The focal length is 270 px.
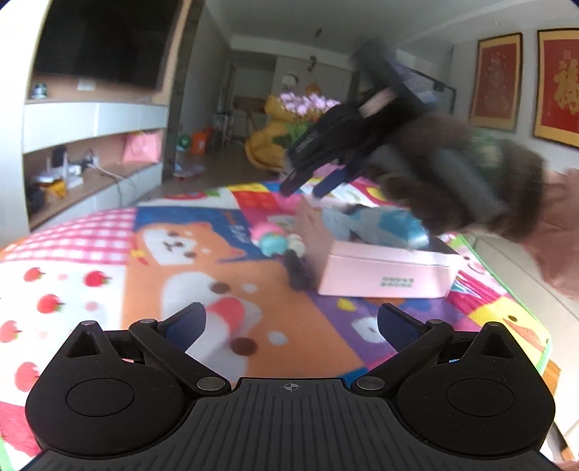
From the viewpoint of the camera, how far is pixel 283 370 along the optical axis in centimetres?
19.6

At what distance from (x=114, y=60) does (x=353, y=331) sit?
6.184 feet

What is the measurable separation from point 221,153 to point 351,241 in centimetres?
437.9

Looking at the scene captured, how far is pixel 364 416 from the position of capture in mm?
48

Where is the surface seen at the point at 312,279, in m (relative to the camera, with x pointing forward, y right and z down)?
(0.322, 0.027, 0.048)

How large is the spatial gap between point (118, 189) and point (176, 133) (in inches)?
48.07

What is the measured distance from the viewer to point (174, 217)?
0.418 meters

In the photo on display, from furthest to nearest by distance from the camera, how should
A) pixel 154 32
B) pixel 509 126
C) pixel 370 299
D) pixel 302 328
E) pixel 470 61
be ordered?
pixel 470 61 → pixel 509 126 → pixel 154 32 → pixel 370 299 → pixel 302 328

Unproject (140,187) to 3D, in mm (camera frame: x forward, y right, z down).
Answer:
(1803, -1133, -389)

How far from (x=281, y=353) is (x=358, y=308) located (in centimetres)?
11.4

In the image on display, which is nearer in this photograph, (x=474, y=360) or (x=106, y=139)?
(x=474, y=360)

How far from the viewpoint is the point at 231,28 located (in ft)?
12.822

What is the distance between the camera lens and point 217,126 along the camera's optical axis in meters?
5.223

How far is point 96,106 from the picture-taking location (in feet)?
3.389

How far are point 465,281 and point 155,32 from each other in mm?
2394

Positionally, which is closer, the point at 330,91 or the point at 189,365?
the point at 189,365

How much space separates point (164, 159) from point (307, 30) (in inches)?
141.83

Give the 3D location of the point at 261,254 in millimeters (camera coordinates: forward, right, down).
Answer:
(366, -39, 21)

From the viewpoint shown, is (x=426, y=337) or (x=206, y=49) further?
(x=206, y=49)

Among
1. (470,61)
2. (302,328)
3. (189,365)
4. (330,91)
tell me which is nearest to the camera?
(189,365)

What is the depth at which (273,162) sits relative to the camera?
1.891 metres

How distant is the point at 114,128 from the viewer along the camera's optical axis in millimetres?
1307

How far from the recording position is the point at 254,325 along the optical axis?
0.239m
